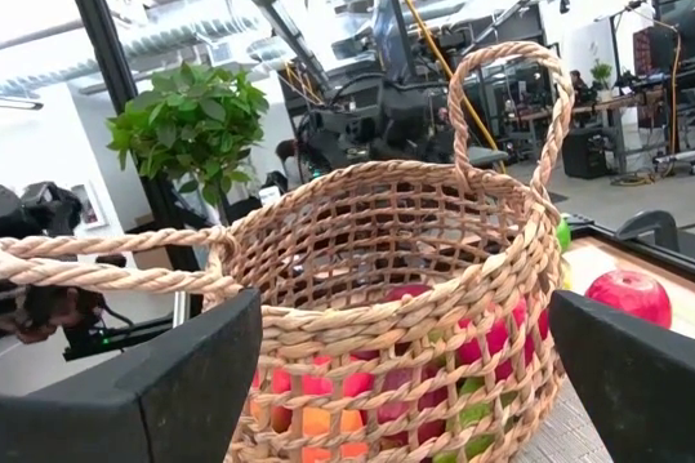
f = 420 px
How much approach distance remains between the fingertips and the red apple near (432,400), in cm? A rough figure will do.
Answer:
8 cm.
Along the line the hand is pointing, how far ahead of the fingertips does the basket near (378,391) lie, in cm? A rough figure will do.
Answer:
7 cm.
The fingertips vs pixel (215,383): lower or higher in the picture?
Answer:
Higher.
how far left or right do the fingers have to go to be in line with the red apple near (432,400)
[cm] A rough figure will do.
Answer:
Right 2 cm.
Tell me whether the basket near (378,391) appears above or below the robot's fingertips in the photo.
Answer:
Below.
